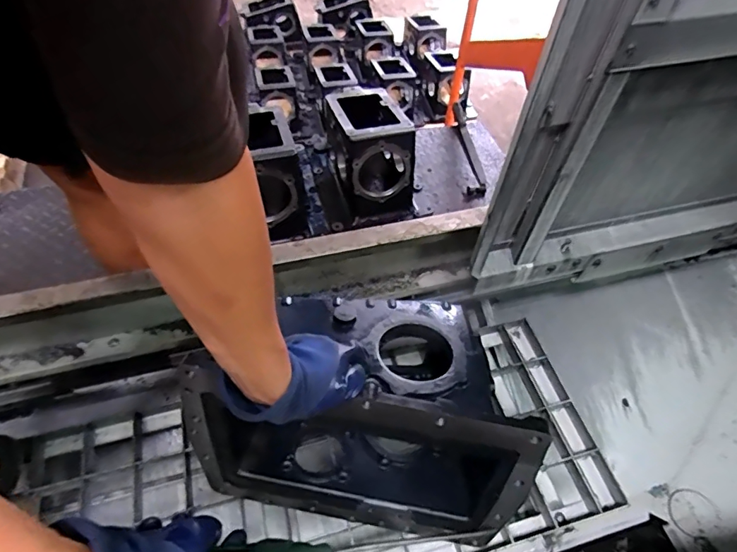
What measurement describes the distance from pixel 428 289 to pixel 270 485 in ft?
1.388

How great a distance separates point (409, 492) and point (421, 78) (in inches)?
79.61

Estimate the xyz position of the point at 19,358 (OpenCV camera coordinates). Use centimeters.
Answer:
(-55.1, 13.1, 73.0)

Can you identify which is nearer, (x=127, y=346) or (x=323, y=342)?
(x=323, y=342)

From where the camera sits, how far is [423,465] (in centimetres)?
63.2

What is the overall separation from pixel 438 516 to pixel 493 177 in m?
0.949

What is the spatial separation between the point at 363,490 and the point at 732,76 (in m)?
0.719

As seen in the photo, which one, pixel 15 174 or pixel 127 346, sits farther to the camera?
pixel 15 174

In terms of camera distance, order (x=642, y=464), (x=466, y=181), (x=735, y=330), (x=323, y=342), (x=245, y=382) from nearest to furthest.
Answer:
(x=245, y=382)
(x=323, y=342)
(x=642, y=464)
(x=735, y=330)
(x=466, y=181)

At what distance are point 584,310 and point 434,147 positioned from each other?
0.641 metres

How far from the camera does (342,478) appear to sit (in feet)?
1.983

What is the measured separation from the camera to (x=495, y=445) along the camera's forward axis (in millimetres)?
457

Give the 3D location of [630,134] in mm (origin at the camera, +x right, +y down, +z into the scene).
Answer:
(370, -200, 650)

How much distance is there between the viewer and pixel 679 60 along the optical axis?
0.517 metres

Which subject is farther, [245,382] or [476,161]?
[476,161]

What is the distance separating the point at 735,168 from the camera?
821mm

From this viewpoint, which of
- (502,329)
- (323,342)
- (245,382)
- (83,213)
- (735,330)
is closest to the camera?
(245,382)

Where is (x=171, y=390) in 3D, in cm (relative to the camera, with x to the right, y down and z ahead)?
(-37.2, 21.6, 87.4)

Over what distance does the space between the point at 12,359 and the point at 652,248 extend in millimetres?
1112

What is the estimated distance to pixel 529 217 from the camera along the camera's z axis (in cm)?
73.1

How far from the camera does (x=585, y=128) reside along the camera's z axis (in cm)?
57.7

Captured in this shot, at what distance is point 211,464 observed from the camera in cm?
58.9

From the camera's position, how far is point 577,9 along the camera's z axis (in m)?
0.435
